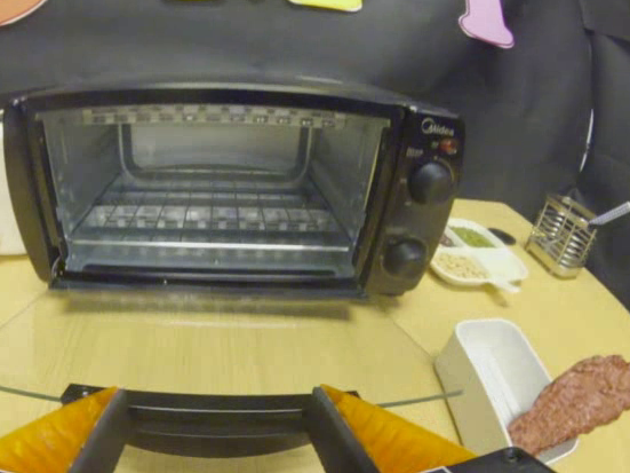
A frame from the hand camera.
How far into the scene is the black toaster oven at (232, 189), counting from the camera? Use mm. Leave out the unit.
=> 419
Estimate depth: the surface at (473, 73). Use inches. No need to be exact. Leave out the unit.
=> 26
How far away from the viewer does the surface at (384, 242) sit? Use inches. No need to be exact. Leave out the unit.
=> 12
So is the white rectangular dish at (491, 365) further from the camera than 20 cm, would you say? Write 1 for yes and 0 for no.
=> 1
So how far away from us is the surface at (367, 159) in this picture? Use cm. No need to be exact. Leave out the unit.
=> 30
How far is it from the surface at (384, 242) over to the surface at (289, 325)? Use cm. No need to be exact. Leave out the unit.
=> 11
